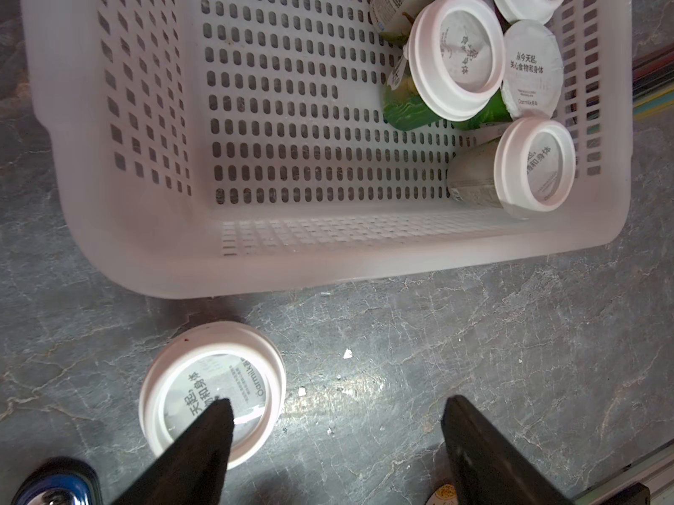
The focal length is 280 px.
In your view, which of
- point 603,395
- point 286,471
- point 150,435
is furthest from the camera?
point 603,395

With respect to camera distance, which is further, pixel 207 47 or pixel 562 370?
pixel 562 370

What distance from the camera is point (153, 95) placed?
0.15 m

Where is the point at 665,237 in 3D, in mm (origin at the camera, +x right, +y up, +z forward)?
(508, 21, 434)

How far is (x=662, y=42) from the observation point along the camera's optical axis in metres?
0.42

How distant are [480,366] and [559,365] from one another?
0.433 feet

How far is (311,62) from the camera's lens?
0.23m

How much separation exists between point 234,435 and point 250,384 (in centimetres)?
2.4

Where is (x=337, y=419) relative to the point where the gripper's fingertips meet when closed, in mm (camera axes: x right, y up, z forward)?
(0, -88, 155)

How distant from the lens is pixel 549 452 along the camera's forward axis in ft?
1.15

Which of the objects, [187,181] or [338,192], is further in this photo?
[338,192]

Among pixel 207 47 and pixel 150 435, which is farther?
pixel 207 47

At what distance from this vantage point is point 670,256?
0.44m

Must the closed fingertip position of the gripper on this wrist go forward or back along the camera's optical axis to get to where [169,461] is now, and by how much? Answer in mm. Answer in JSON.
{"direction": "back", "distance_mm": 27}

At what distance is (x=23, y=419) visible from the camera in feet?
0.58

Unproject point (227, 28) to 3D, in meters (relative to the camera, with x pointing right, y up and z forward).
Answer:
(-0.080, 0.154, 0.208)

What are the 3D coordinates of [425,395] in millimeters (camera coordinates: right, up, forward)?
(88, -134, 283)

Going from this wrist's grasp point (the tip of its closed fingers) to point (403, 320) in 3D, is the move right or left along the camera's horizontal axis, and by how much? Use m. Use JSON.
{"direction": "right", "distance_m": 0.063}

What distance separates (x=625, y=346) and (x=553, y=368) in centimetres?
15.4

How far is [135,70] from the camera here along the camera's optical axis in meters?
0.14

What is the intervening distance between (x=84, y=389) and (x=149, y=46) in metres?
0.20

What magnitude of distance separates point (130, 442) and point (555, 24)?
1.489 feet

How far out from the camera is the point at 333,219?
0.23 meters

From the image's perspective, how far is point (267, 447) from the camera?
0.755ft

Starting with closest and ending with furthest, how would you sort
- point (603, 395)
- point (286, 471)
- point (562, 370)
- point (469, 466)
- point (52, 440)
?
point (469, 466), point (52, 440), point (286, 471), point (562, 370), point (603, 395)

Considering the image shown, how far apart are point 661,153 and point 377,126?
491 mm

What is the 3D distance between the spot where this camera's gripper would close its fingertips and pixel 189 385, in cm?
9.7
